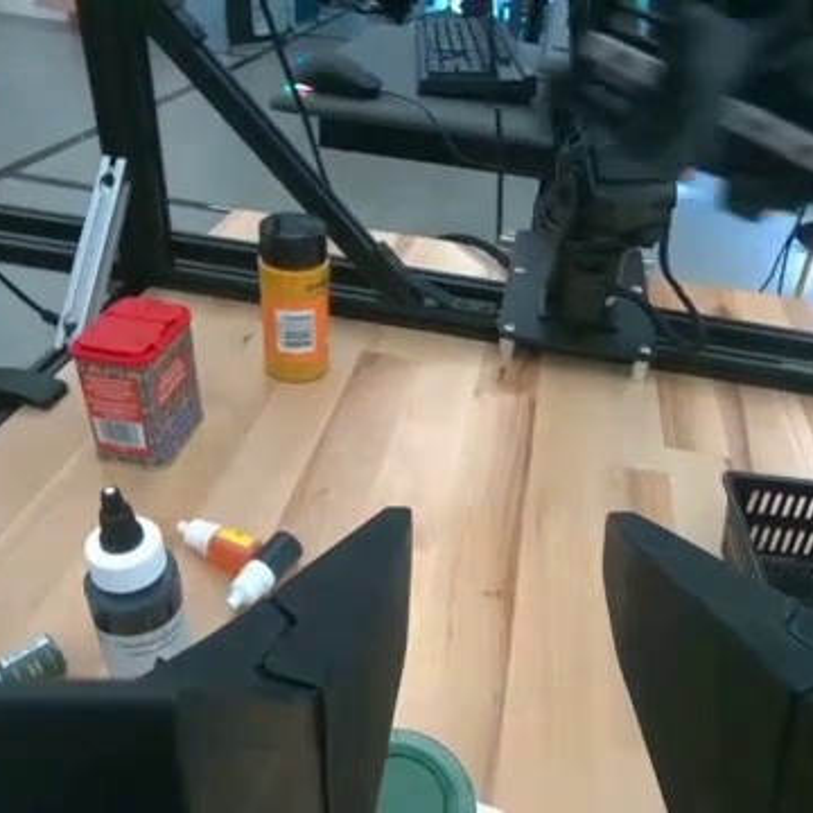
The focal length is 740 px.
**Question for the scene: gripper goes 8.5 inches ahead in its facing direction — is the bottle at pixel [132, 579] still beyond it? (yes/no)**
no

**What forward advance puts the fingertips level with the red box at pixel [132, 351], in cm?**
roughly 29.0 centimetres

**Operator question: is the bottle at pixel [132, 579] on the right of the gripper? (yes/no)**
no

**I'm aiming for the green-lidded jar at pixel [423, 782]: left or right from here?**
left

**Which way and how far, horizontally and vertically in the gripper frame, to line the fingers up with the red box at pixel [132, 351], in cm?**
left: 18.8 centimetres, then down: 5.4 centimetres

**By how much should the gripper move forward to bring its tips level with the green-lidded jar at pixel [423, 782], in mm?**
roughly 56 millimetres

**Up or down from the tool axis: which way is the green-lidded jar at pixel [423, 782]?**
down

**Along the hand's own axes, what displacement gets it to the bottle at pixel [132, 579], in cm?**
left: 13.1 centimetres, then down: 9.8 centimetres, then forward: 13.6 centimetres

